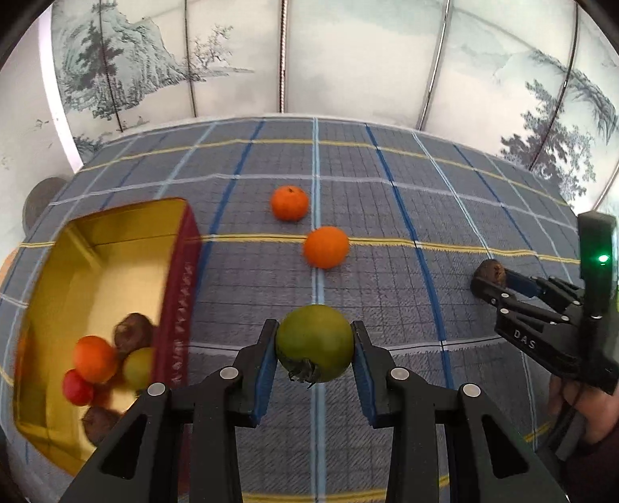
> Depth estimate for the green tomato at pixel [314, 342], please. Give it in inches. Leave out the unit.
3.6
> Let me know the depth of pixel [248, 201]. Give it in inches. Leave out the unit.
10.4
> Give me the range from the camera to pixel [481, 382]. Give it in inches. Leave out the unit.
5.6
